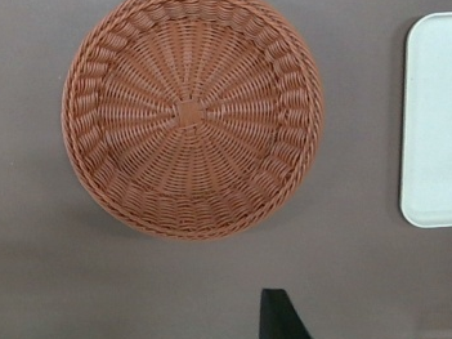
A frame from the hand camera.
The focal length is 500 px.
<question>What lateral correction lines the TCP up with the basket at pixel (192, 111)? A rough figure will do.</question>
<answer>6 cm to the right.</answer>
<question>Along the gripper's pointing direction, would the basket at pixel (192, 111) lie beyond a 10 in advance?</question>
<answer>Yes.</answer>
